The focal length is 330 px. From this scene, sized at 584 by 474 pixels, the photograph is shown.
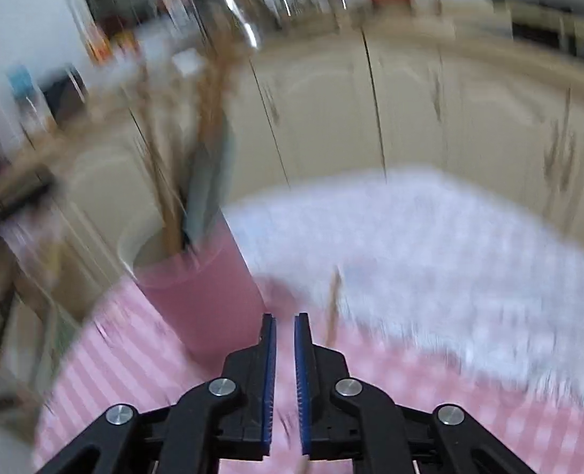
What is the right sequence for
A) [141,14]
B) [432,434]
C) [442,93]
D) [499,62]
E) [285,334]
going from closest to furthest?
1. [432,434]
2. [285,334]
3. [499,62]
4. [442,93]
5. [141,14]

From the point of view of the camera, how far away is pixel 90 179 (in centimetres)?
101.0

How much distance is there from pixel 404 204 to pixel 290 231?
12.8 cm

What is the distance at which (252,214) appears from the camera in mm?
404

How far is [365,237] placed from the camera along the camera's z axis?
1.061 feet

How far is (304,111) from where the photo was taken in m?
1.147

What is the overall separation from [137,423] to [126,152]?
113.6 centimetres

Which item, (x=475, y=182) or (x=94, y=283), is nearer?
(x=475, y=182)

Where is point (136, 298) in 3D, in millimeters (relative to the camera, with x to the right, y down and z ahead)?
(-177, 70, 343)

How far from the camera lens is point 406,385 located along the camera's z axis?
20.8 centimetres

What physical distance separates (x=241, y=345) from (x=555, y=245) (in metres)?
0.307

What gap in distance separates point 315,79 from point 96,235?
101.9 centimetres

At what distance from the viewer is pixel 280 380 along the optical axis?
0.777 ft

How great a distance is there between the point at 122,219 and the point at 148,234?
1.051 meters

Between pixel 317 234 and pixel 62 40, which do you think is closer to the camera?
pixel 317 234

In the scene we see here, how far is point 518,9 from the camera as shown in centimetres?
51.3

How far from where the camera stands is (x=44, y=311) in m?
0.908

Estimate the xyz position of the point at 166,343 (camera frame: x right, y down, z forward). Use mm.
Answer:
(-119, 101, 288)

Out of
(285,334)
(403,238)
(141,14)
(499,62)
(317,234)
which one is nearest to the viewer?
(285,334)

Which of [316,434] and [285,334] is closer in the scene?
[316,434]

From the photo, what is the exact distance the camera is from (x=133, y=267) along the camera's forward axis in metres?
0.215

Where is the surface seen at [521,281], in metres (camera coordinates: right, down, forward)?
(0.198, 0.038, 0.233)

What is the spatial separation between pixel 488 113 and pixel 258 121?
0.755 m
